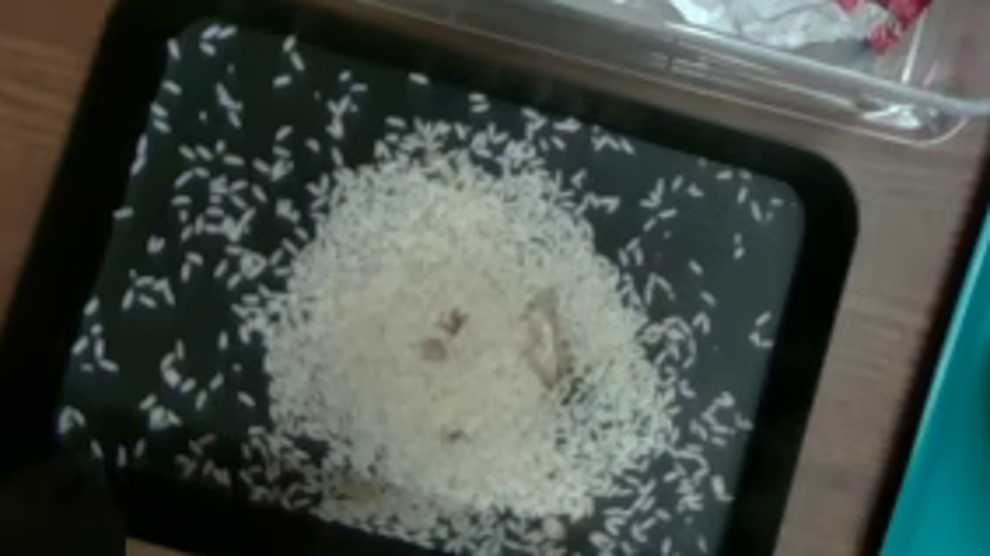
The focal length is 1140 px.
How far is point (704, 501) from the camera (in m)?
0.426
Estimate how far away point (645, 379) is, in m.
0.427
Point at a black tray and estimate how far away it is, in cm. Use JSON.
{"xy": [187, 515], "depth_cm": 40.7}
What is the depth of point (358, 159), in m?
0.424
